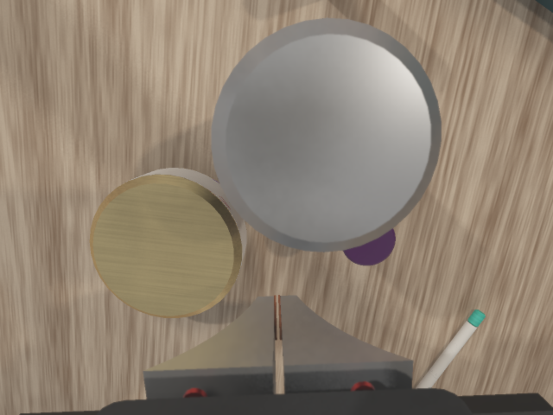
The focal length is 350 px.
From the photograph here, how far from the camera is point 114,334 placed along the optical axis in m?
0.243

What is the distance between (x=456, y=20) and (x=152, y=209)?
7.65 inches

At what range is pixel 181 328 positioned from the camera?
0.789 feet

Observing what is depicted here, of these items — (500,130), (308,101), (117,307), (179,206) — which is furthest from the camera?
(117,307)

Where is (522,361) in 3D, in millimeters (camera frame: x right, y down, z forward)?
(172, 108, 243)

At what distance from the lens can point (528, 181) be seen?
212 millimetres

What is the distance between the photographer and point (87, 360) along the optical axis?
24.8cm

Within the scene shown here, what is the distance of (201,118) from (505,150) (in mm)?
182

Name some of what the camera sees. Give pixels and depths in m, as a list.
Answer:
- pen [452, 349]: 0.234 m
- can [326, 135]: 0.076 m

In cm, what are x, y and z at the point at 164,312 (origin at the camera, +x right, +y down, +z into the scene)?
(-6.4, 6.0, 19.8)

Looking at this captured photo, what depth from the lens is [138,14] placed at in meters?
0.192

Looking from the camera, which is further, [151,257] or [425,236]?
[425,236]

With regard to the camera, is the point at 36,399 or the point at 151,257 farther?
the point at 36,399

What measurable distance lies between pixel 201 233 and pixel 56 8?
5.85 inches

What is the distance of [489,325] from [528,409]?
0.192m

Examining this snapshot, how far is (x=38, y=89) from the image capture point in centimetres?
20.3

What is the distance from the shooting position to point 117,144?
0.690 ft

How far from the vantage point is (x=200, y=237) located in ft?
0.613
